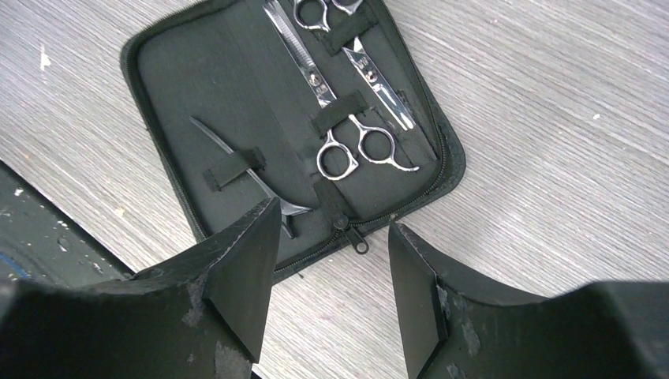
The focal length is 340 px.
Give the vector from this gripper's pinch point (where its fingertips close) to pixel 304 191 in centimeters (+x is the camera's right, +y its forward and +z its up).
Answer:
(-2.1, 10.0, 1.6)

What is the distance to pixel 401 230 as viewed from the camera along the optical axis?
0.127 meters

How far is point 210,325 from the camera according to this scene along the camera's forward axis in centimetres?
7.4

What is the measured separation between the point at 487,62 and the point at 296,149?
14.8 centimetres

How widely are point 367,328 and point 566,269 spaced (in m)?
0.141

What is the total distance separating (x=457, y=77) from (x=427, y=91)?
0.082 ft

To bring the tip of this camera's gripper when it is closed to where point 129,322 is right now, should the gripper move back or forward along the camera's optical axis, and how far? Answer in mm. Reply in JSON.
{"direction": "back", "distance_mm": 101}

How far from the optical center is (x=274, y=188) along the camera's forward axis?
0.819 ft

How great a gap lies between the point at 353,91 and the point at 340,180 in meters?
0.065

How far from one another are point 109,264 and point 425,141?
277 millimetres

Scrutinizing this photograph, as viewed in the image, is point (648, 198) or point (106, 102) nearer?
point (648, 198)

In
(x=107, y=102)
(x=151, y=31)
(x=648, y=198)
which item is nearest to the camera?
(x=648, y=198)

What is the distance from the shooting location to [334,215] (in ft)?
0.788

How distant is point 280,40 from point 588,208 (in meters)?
0.246

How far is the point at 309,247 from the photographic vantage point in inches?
9.71

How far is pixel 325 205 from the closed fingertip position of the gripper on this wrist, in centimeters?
9.6

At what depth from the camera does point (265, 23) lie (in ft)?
0.857

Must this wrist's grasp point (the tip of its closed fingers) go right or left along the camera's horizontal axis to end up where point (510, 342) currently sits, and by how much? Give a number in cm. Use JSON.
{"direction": "right", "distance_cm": 2.9}

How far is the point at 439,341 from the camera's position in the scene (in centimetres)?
7.4

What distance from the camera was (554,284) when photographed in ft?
0.739

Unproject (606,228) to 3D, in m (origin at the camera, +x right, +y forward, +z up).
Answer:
(0.176, 0.220, -0.025)

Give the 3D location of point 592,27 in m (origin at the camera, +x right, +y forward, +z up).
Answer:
(0.170, 0.224, 0.109)

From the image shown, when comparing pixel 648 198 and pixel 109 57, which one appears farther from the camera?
pixel 109 57

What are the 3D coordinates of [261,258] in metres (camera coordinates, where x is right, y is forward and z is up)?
(-0.027, 0.122, -0.024)

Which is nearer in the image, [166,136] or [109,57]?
[166,136]

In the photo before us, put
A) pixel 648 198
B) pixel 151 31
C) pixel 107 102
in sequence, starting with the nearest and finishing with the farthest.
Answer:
pixel 648 198 → pixel 151 31 → pixel 107 102

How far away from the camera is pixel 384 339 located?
0.245m
